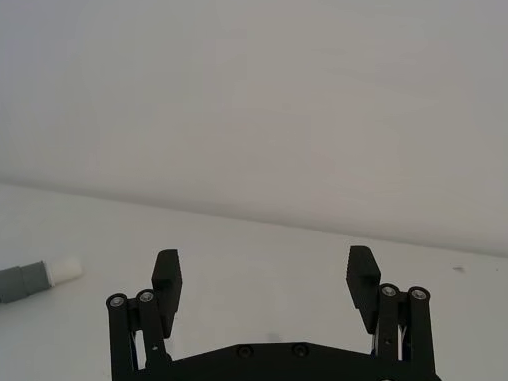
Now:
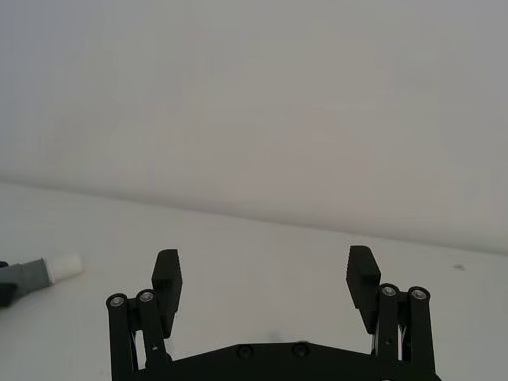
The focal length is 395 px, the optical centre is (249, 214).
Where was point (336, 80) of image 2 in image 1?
[334, 81]
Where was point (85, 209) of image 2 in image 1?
[84, 212]
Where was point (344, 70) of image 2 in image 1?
[342, 71]
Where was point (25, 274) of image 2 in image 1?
[25, 277]
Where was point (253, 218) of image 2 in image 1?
[252, 220]
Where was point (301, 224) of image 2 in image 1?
[300, 225]
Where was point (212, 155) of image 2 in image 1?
[211, 157]
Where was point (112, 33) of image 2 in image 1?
[111, 36]
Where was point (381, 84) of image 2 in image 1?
[379, 85]
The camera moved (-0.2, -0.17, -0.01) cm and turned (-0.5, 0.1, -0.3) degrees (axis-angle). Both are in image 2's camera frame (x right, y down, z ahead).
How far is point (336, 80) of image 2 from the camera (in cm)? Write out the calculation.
Match in image 1: (334, 81)
Lens distortion: small
Without the rotation = (334, 81) rotated by (0.5, -0.1, 0.3) degrees = (334, 78)
Disparity in x = 334 - 336 = -2 px, too small to triangulate
Estimated depth: about 36.0 cm
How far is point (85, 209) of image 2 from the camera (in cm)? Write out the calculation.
Match in image 1: (84, 212)
Lens distortion: small
Without the rotation = (84, 212) rotated by (0.5, -0.1, 0.3) degrees = (83, 208)
Disparity in x = 83 - 85 = -2 px, too small to triangulate
Estimated depth: about 48.7 cm
